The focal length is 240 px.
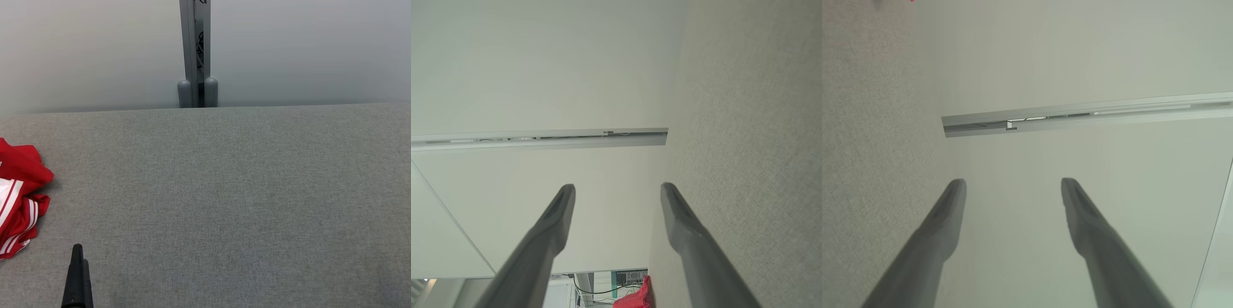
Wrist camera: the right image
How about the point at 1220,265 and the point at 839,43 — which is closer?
the point at 839,43

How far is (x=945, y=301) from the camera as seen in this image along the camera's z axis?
0.324m

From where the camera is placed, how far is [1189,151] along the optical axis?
2.735 ft

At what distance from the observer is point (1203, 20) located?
683 mm

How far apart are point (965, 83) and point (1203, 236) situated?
107.8 centimetres

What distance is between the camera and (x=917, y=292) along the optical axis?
0.058m

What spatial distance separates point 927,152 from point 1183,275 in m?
1.205

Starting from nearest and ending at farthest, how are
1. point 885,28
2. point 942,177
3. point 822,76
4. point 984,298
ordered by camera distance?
point 822,76 → point 885,28 → point 942,177 → point 984,298

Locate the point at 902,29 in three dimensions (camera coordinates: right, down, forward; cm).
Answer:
(-15.8, -15.8, 29.9)

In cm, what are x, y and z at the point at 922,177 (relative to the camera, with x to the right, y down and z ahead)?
(-13.5, 3.1, 29.8)

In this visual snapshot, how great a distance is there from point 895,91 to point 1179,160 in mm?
897

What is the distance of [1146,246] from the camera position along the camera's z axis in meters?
0.961

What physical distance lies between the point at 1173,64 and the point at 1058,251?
75.2 cm

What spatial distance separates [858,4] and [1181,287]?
140.2cm

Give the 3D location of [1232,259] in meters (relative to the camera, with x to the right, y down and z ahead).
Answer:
(0.906, 0.467, 1.026)

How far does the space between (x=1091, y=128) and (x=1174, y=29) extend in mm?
351

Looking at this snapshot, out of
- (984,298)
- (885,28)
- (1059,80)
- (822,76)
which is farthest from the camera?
(984,298)

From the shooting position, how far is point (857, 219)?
6.90 inches

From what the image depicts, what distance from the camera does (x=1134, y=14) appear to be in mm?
670

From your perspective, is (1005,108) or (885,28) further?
(1005,108)

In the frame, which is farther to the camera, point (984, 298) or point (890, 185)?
point (984, 298)

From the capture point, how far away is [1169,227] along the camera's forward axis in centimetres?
93.8

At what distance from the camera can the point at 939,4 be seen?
25.01 inches
